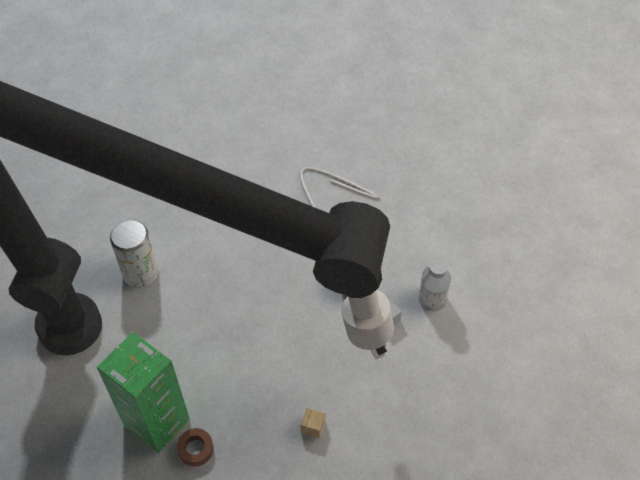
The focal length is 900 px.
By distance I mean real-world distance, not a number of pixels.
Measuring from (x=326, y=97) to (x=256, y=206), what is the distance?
31.94 inches

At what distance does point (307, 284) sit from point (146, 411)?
0.41 meters

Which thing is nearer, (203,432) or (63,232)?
(203,432)

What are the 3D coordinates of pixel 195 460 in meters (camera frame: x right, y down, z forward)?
(-0.195, 0.345, 1.410)

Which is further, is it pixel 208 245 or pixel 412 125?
pixel 412 125

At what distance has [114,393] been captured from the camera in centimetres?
133.8

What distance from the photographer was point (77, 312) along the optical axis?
1503 millimetres

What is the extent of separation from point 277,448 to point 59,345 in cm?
40.7

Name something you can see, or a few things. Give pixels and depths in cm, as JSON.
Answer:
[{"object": "box", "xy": [144, 391], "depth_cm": 127.9}]

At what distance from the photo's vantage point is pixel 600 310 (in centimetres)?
157.9

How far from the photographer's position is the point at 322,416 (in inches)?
56.55

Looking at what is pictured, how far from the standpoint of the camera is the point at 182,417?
1440mm

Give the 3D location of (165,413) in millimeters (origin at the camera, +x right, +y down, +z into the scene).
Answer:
(-236, 265, 1378)

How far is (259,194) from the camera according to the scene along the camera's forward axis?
1120 mm

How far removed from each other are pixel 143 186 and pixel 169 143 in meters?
0.72

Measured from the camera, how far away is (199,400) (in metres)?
1.49

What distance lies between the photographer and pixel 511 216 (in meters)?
1.70

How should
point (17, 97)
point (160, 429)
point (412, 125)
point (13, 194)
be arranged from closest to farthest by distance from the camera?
point (17, 97), point (13, 194), point (160, 429), point (412, 125)
